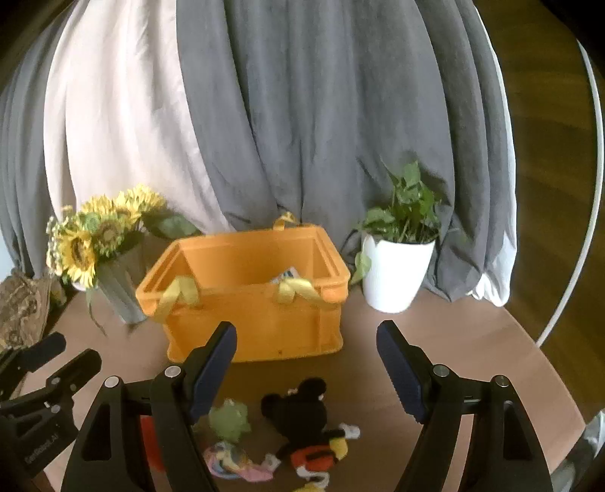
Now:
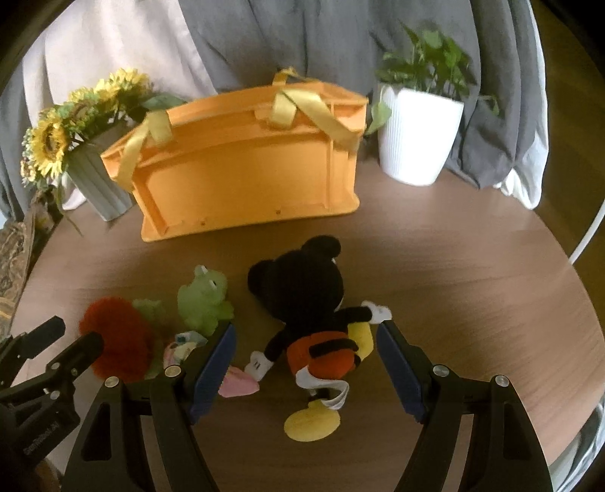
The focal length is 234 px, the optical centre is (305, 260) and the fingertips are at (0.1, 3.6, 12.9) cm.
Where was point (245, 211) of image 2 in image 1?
[254, 351]
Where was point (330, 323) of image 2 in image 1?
[318, 439]
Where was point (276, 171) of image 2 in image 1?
[280, 327]
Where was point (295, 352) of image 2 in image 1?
[296, 457]
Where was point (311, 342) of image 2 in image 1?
[306, 452]
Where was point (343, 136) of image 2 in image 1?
[329, 307]
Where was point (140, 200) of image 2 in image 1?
[168, 331]
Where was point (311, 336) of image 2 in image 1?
[306, 448]
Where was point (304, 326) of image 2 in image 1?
[301, 440]
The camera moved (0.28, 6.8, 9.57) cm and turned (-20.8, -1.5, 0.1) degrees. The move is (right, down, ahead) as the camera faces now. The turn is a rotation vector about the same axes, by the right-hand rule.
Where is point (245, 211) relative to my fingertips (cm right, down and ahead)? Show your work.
In image 1: (254, 351)
Lens distortion: too large to triangulate
Depth by eye ≈ 26.7 cm
Right of the camera ≈ -7.2 cm
Down from the camera ≈ -5.8 cm
Offset = (right, down, depth) − fingertips = (-7.2, -5.8, 26.7) − (0.1, 3.6, 12.9) = (-7.3, -9.4, 13.8) cm
Between the fingers? no
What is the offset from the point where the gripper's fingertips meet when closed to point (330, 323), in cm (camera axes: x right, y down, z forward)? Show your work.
In image 1: (318, 439)
Lens distortion: too large to triangulate
Depth by eye ≈ 15.0 cm
Right of the camera = (x − centre x) × depth ÷ focal length = (330 − 305) × 15.0 ÷ 234 = 1.6 cm
Down from the camera = (y − centre y) × depth ÷ focal length = (323 − 260) × 15.0 ÷ 234 = 4.0 cm
Offset = (right, down, depth) − fingertips = (1.6, 4.0, 15.0) − (0.1, 3.6, 12.9) = (1.5, 0.4, 2.1) cm
Between the fingers? no
